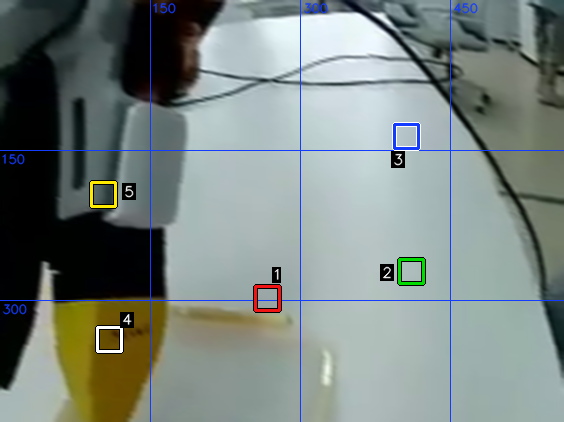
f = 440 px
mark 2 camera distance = 321 mm.
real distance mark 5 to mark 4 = 36 mm.
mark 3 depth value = 538 mm.
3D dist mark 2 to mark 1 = 111 mm.
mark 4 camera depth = 99 mm.
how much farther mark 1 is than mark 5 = 212 mm.
